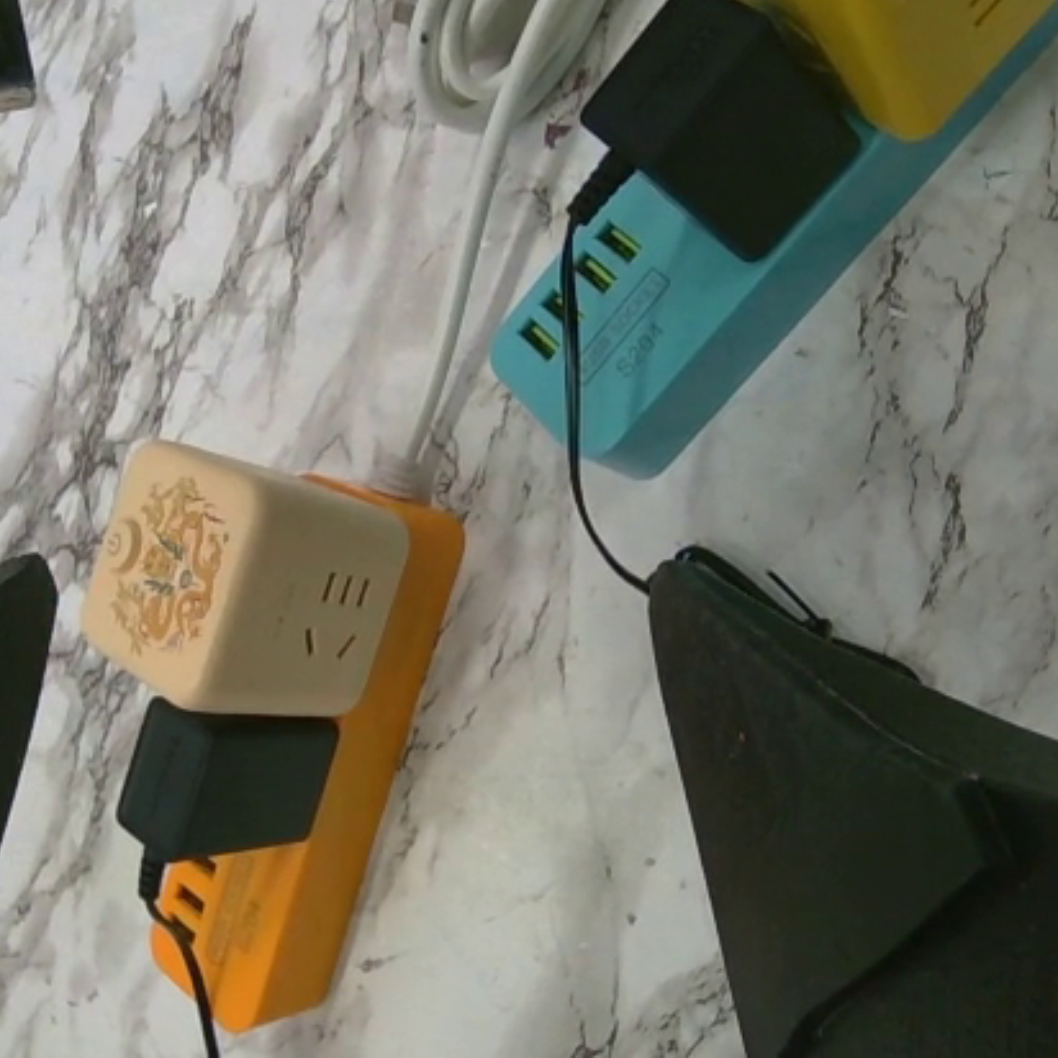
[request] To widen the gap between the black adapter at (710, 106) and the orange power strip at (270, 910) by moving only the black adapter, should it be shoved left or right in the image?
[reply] right
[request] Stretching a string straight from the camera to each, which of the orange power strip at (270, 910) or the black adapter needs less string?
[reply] the black adapter
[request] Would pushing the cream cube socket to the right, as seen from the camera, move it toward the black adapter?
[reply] yes
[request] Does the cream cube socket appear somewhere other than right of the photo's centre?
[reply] yes
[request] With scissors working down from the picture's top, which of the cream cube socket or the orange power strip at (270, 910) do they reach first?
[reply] the cream cube socket
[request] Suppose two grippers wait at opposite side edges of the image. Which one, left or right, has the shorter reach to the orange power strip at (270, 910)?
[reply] left
